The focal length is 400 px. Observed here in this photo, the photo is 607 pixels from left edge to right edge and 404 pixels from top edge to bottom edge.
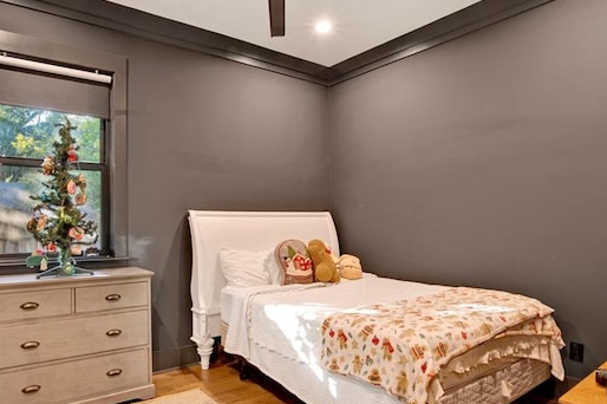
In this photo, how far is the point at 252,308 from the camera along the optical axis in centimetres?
280

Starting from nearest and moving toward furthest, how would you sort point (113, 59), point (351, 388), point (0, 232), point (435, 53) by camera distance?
point (351, 388) → point (0, 232) → point (113, 59) → point (435, 53)

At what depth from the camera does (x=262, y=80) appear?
4.00 meters

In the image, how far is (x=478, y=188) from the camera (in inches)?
128

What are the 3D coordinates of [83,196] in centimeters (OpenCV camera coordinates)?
(-147, -4, 258)

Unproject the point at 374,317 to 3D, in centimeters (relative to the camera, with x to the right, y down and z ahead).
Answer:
(38, 61, 214)

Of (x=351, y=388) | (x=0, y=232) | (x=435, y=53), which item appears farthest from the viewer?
(x=435, y=53)

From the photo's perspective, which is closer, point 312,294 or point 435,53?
point 312,294

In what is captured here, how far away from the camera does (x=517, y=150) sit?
305 centimetres

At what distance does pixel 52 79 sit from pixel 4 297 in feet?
5.20

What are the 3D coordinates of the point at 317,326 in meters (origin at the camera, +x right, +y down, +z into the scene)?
(0.07, 0.71, 2.26)

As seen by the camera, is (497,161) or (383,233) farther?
(383,233)

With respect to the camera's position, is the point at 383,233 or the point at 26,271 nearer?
the point at 26,271

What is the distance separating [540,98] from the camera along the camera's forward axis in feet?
9.73

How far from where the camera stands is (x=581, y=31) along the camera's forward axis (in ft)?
9.21

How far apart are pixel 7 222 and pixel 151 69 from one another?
160cm

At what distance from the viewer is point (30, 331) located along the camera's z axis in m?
2.19

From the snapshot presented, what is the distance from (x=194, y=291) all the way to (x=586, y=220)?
111 inches

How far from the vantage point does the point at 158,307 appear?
10.4ft

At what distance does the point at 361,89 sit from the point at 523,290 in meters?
2.39

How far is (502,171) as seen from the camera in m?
3.13

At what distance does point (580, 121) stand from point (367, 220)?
189 cm

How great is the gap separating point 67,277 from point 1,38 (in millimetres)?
1651
